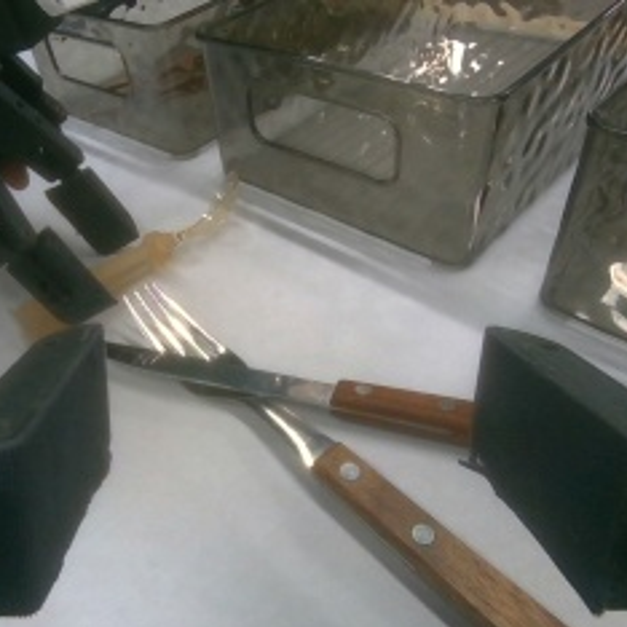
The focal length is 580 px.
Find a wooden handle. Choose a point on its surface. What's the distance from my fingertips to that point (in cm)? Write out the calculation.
Where the fingertips would meet: pixel (283, 355), depth ≈ 11.2 cm
Wooden handle: pixel (491, 601), depth ≈ 14.5 cm
Ahead = object depth - fingertip depth = 14.5 - 11.2 = 3.3 cm
Right of the fingertips ≈ 5.5 cm
Down from the fingertips ≈ 6.3 cm
Total distance = √(ahead² + right² + down²) = √(3.3² + 5.5² + 6.3²) = 9.0 cm
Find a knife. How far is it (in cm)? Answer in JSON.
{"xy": [416, 413], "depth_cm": 18.8}
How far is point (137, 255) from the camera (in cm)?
27.3
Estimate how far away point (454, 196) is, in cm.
22.6
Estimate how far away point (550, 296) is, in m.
0.221
